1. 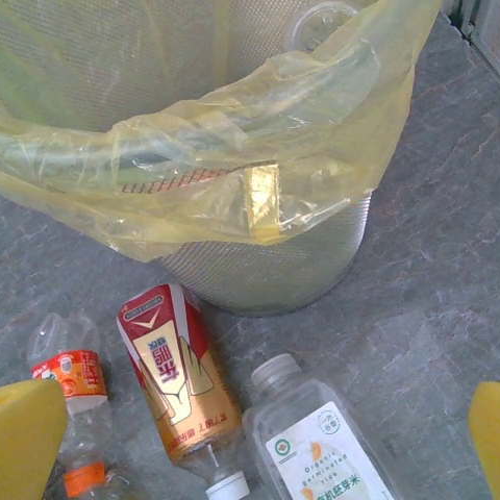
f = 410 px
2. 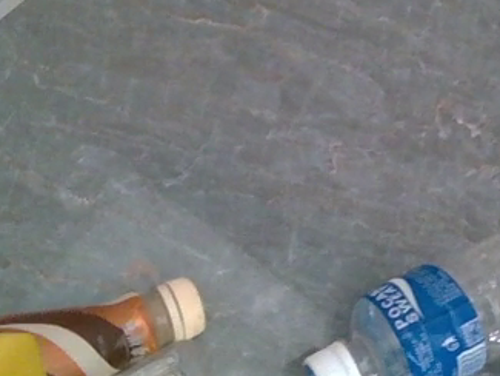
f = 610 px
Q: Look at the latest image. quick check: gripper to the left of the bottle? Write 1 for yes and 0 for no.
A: 1
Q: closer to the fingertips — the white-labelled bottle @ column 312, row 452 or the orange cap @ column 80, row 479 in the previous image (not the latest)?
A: The white-labelled bottle.
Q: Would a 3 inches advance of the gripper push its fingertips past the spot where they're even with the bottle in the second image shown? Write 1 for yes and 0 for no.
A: 0
